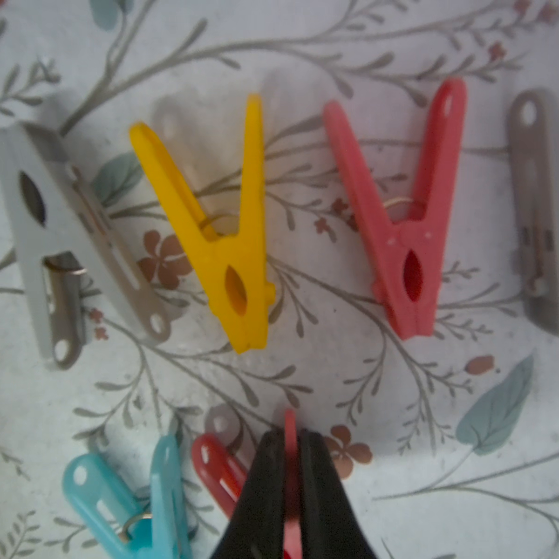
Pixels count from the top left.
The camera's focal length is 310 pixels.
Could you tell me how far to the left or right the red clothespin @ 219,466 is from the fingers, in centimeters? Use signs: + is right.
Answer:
-2.3
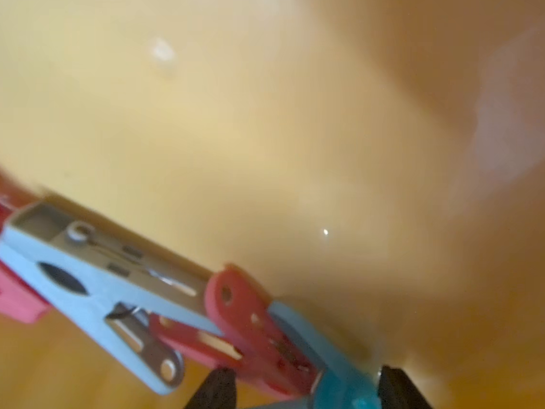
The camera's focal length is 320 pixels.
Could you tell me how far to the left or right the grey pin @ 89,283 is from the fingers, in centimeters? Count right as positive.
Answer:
-5.4
